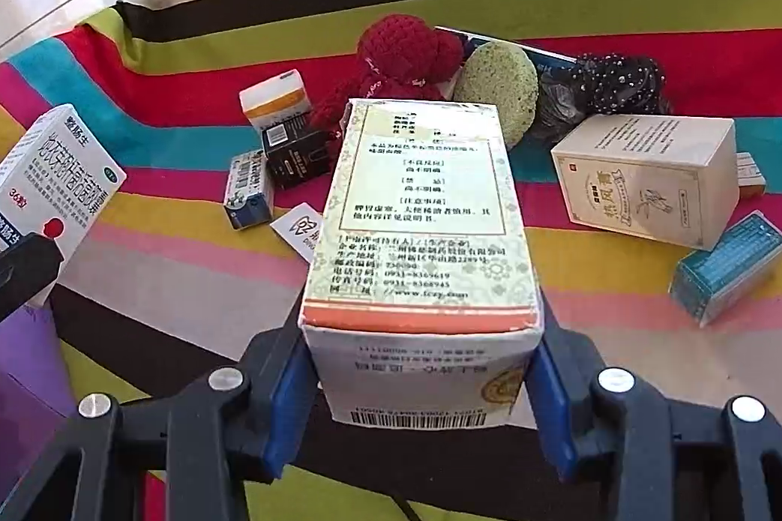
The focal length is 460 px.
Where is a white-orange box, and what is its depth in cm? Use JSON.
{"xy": [420, 320], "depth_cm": 9.4}
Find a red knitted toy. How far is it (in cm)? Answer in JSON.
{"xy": [404, 56], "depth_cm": 30.3}
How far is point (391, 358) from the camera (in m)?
0.097
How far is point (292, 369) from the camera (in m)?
0.088
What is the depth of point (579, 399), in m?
0.075
